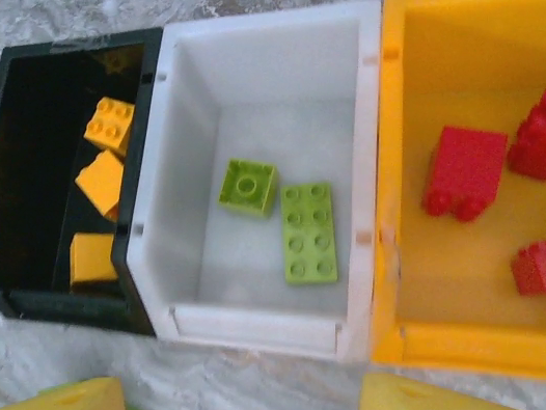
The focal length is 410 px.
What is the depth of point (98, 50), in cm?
24.8
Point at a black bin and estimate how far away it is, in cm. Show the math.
Position in the image: (26, 207)
Edges: (53, 320), (61, 41)
Apparent size = √((61 - 53)² + (320 - 41)²) = 279 px
Physical size ≈ 18.0 cm
Distance = focal length × physical size / apparent size = 410 × 18.0 / 279 = 26.5 cm
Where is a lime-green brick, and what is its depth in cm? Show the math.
Position in the image: (310, 258)
Edges: (305, 183), (312, 284)
Apparent size = √((312 - 305)² + (284 - 183)²) = 101 px
Physical size ≈ 6.4 cm
Distance = focal length × physical size / apparent size = 410 × 6.4 / 101 = 26.0 cm
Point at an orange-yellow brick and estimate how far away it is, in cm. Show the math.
Position in the image: (107, 129)
Edges: (103, 148), (119, 101)
Apparent size = √((119 - 103)² + (148 - 101)²) = 50 px
Physical size ≈ 3.4 cm
Distance = focal length × physical size / apparent size = 410 × 3.4 / 50 = 27.9 cm
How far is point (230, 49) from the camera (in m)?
0.235
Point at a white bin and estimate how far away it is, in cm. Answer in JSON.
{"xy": [273, 87], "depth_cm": 26.8}
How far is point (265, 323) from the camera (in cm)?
21.7
